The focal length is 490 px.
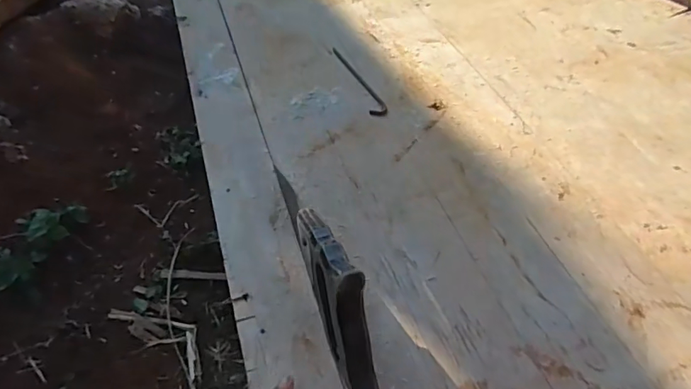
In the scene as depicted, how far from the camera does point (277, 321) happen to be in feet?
1.886

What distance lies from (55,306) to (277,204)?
0.341m

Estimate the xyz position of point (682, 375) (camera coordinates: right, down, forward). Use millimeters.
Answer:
(354, 190, 520)

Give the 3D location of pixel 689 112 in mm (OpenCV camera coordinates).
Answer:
(543, -130, 781)

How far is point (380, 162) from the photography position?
75.4 centimetres

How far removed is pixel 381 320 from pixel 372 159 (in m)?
0.272

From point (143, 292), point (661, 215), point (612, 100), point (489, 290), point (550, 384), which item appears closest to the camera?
point (550, 384)

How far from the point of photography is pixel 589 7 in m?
1.041

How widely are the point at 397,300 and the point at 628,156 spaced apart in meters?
0.424

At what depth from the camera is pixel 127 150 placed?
3.005ft

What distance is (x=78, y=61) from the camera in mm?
1012

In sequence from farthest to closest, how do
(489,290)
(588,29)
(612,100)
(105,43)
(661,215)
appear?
(105,43) → (588,29) → (612,100) → (661,215) → (489,290)

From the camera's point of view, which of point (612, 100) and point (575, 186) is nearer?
point (575, 186)

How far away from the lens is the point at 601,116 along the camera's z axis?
79.3cm

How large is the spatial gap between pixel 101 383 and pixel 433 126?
1.971ft

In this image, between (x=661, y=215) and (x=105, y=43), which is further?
(x=105, y=43)

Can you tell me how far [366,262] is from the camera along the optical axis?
629mm

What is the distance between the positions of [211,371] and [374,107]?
48.0cm

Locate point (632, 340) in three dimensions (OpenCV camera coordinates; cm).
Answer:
(32.0, 16.3, 55.0)

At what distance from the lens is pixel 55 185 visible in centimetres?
79.7

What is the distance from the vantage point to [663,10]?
3.315ft

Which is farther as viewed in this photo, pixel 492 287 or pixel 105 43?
pixel 105 43

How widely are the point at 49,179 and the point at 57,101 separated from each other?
0.282 m
